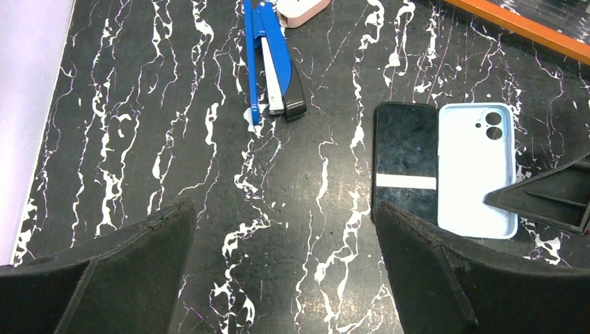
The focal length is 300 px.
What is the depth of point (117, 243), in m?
0.089
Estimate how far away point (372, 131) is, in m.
0.358
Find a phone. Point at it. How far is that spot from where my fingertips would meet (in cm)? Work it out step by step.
Where the fingertips would meet: pixel (284, 205), depth ~ 14.9 cm
Phone: pixel (406, 121), depth ~ 35.2 cm
Ahead = object depth - fingertip depth = 35.2 - 14.9 = 20.3 cm
Right of the fingertips ~ 14.0 cm
Down from the fingertips ~ -7.5 cm
Distance = sqrt(ahead**2 + right**2 + down**2) = sqrt(20.3**2 + 14.0**2 + (-7.5)**2) = 25.8 cm
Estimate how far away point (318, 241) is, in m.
0.339
